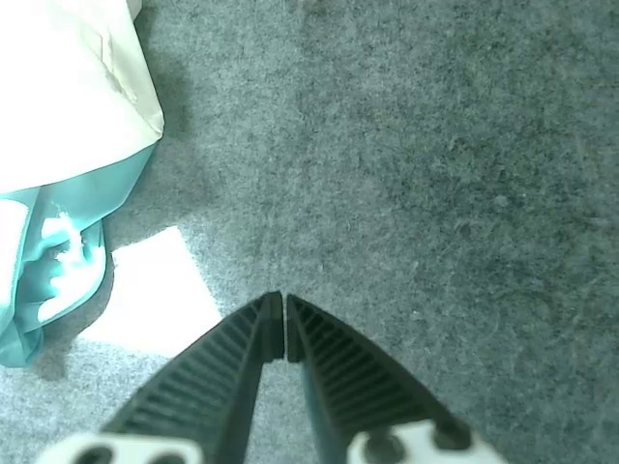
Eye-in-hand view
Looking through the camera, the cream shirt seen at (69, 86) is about 18.6 cm away.
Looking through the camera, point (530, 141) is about 24.6 cm away.
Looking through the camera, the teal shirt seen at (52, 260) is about 24.3 cm away.
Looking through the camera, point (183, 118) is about 25.7 cm away.
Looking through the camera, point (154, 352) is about 26.2 cm away.
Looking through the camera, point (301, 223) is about 25.4 cm away.
